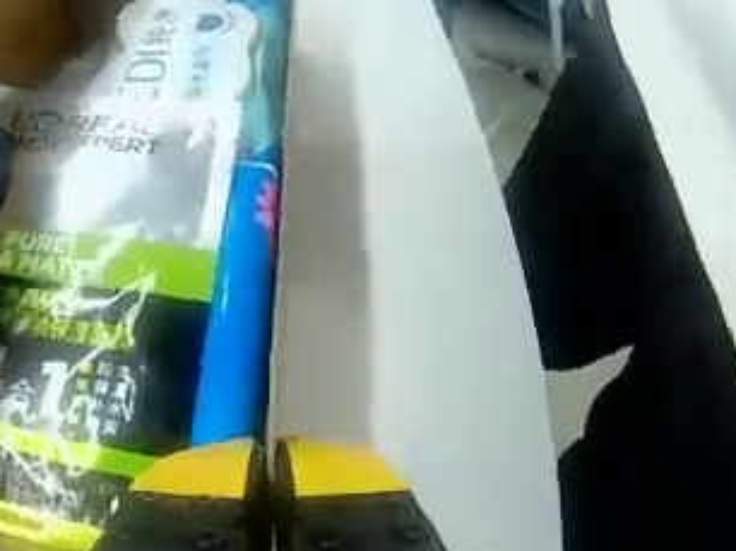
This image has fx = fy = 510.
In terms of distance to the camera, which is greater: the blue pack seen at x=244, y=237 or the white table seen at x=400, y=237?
white table

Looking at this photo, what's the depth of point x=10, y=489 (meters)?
0.102

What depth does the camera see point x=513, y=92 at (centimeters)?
135.5

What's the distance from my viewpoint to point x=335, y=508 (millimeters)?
88

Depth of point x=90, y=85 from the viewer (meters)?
0.185

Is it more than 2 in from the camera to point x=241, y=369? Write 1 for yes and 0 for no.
1

